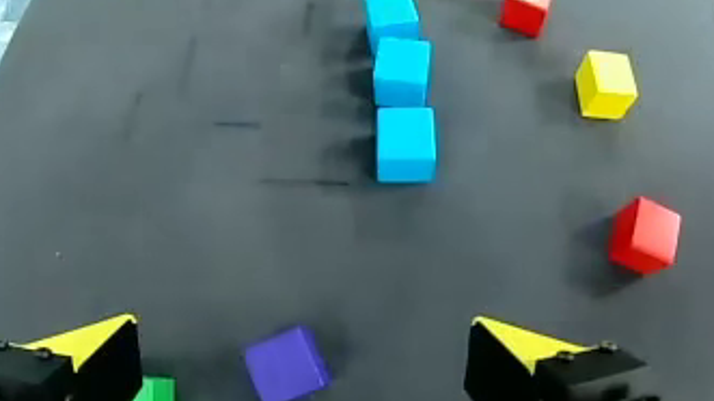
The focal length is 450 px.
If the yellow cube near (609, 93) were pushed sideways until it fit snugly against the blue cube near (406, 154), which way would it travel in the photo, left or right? left
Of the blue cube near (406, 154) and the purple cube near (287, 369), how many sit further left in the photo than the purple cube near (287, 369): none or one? none
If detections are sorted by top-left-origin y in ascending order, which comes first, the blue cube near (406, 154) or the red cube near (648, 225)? the blue cube
